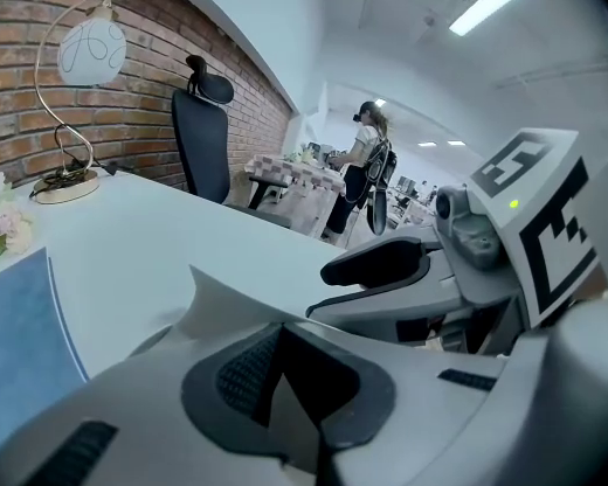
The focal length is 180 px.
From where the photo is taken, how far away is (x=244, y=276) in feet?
0.64

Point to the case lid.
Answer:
[227,294]

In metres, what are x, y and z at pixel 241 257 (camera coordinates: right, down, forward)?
(-0.082, 0.020, 0.222)

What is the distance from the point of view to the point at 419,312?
0.08m

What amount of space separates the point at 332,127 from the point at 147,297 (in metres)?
5.38

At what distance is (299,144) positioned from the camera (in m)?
2.79

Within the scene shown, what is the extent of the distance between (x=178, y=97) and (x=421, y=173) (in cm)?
619.4

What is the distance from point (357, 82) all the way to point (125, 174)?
121.17 inches

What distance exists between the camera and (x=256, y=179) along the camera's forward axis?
0.99 m

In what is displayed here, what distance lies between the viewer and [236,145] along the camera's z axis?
121.9cm

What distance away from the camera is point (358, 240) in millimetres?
2507

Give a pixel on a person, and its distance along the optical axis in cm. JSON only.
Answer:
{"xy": [365, 167], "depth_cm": 139.4}

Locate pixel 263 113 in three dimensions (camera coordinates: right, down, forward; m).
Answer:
(-0.353, -1.234, 1.425)

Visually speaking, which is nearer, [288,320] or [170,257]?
[288,320]

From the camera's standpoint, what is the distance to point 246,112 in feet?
3.71

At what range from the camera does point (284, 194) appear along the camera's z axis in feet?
10.15

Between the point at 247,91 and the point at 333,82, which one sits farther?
the point at 333,82

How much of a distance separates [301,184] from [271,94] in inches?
84.46

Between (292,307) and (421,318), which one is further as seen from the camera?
(292,307)
